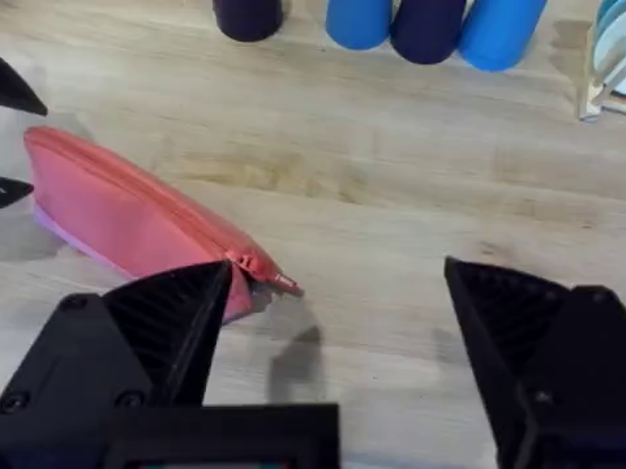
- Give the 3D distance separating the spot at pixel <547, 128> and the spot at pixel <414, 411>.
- 32.1 cm
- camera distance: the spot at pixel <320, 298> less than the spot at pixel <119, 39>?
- Yes
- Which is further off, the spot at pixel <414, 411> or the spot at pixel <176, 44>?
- The spot at pixel <176, 44>
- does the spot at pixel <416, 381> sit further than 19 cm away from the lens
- Yes
